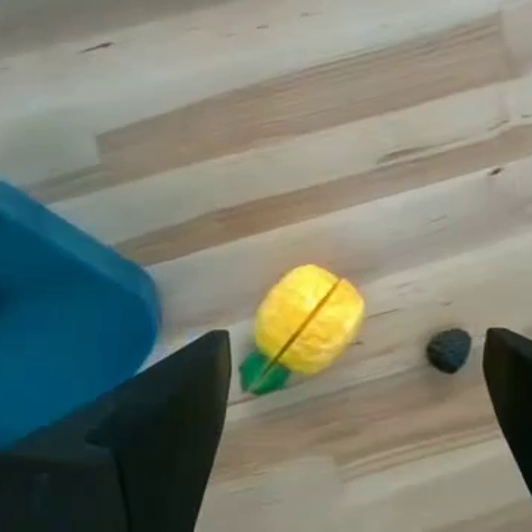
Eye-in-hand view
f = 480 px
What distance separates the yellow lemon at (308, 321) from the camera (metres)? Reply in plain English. 0.226 metres.
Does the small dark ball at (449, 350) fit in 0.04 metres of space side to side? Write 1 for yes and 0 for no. 1
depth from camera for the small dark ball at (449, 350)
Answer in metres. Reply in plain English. It's 0.269 metres away.
